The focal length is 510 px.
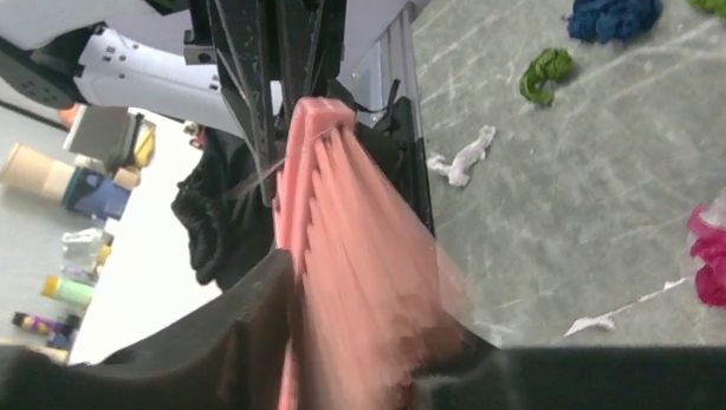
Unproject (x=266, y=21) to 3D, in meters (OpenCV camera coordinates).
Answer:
(-0.038, -0.072, 0.199)

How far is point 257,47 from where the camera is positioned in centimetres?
19.9

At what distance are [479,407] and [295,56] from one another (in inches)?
7.07

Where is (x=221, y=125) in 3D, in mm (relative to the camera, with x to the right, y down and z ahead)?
(-140, -78, 502)

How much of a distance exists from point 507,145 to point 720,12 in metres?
0.172

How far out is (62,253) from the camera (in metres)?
2.671

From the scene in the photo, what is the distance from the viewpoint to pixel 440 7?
0.646 m

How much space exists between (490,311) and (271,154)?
0.780ft

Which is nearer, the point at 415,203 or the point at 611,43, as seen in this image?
the point at 611,43

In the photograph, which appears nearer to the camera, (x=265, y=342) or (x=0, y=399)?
(x=0, y=399)

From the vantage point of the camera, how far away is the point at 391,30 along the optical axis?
2.461 feet

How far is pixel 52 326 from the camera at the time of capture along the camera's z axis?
8.308 feet

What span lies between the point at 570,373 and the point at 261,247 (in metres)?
0.748

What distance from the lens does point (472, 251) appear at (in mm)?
421

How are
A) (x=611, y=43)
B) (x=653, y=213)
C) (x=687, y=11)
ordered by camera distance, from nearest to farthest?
(x=653, y=213), (x=687, y=11), (x=611, y=43)

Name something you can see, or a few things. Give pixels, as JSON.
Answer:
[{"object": "pink bristles", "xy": [360, 258]}]

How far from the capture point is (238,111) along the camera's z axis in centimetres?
23.7

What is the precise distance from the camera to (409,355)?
0.258ft
